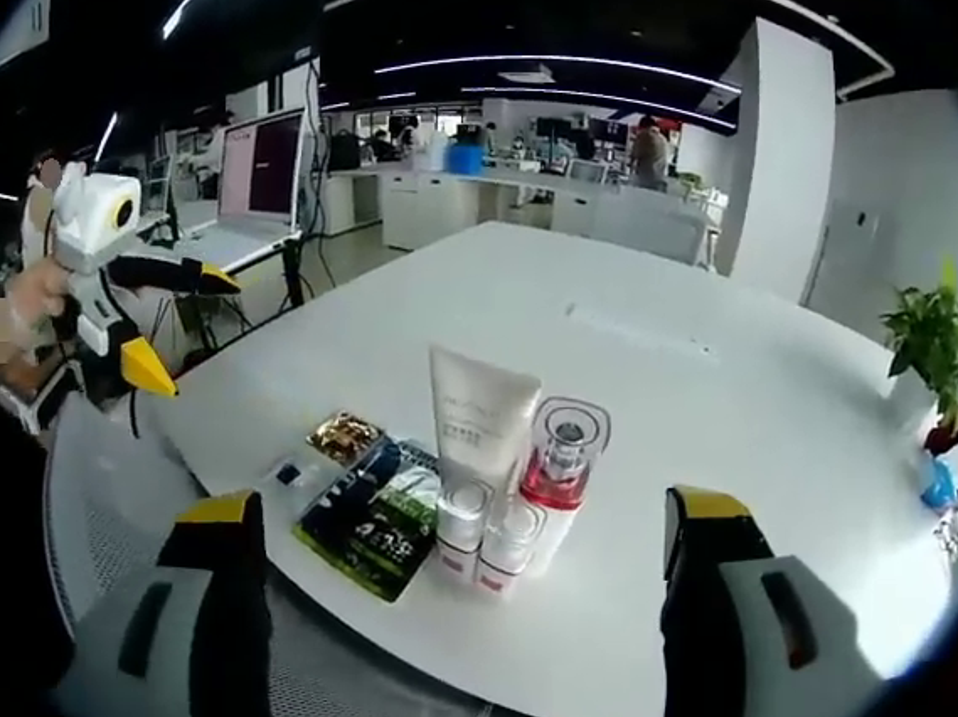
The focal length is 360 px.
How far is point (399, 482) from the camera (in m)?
0.308
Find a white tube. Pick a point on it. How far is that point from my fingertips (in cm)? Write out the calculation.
Where the fingertips would meet: at (494, 482), depth: about 12.8 cm
White tube: at (485, 404), depth: about 17.4 cm
Ahead = object depth - fingertip depth = 17.4 - 12.8 = 4.6 cm
Right of the fingertips: about -0.1 cm
Down from the fingertips: about -2.2 cm
Distance = sqrt(ahead^2 + right^2 + down^2) = sqrt(4.6^2 + (-0.1)^2 + (-2.2)^2) = 5.1 cm
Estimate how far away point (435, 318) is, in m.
0.591
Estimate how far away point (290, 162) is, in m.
0.524
